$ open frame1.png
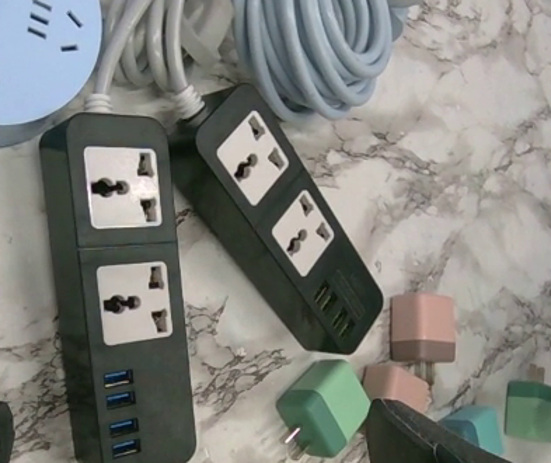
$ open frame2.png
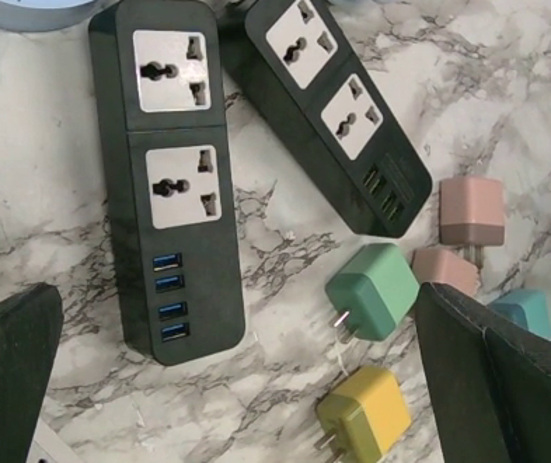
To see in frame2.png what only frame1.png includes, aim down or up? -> up
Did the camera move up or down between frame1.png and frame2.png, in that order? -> down
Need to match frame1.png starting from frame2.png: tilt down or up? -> up
